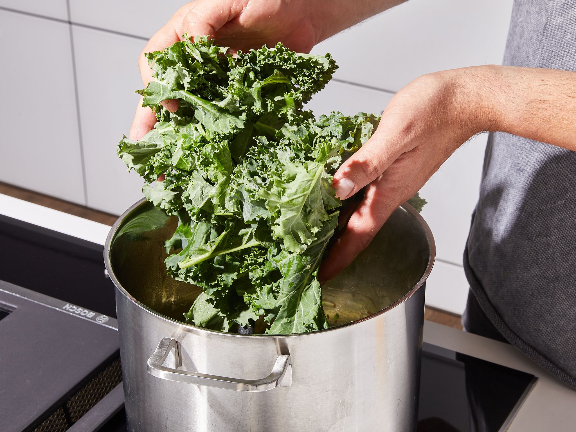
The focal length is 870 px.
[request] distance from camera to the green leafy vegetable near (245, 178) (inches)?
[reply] 24.6 inches
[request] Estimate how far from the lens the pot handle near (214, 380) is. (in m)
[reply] 0.559 meters
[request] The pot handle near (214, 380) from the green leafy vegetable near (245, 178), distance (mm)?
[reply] 149 millimeters
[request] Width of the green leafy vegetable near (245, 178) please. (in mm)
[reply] 216 millimeters
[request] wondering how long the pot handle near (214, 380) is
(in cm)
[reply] 9.4 centimeters
